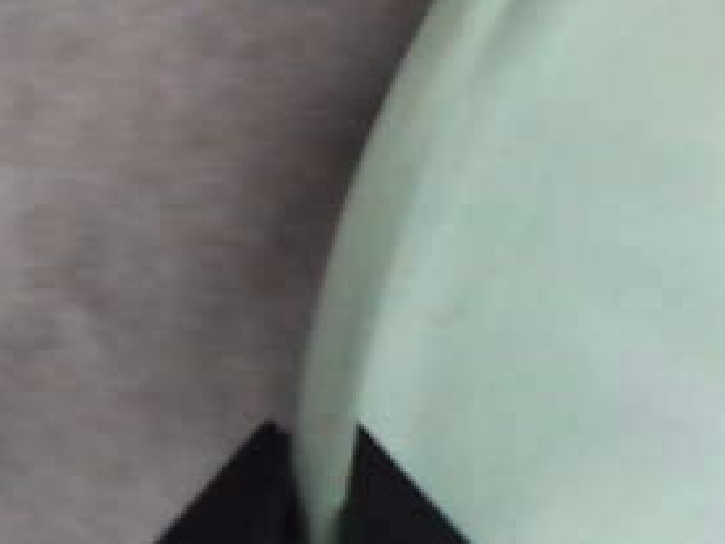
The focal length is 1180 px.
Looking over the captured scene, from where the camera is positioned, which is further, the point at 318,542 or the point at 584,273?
the point at 584,273

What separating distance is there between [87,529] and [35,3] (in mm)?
82

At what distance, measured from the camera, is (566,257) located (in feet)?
0.492

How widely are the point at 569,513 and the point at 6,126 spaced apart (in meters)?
0.099

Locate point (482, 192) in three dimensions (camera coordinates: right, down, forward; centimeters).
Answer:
(1.4, -0.9, 13.9)

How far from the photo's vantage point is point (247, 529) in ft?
0.331

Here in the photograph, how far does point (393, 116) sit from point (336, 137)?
3.03 inches

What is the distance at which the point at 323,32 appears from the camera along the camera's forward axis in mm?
187

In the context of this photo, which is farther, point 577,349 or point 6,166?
point 6,166

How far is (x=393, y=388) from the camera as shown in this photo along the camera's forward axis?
0.136m

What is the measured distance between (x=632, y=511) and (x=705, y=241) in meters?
0.038

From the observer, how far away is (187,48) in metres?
0.182

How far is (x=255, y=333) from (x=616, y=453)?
6.0 centimetres

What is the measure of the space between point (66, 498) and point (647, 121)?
105mm

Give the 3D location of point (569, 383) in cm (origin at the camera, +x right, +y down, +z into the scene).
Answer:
(2.7, 1.4, 15.5)

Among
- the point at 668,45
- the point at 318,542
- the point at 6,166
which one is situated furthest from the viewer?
the point at 6,166

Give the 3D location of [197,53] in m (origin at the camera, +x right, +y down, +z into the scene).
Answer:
(-0.026, -0.034, 0.183)

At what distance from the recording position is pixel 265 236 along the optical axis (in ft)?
0.620

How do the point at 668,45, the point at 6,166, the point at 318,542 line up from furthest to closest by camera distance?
the point at 6,166
the point at 668,45
the point at 318,542

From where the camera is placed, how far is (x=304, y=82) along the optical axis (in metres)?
0.187

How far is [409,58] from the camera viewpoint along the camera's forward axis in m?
0.115

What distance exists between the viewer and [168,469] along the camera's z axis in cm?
19.0
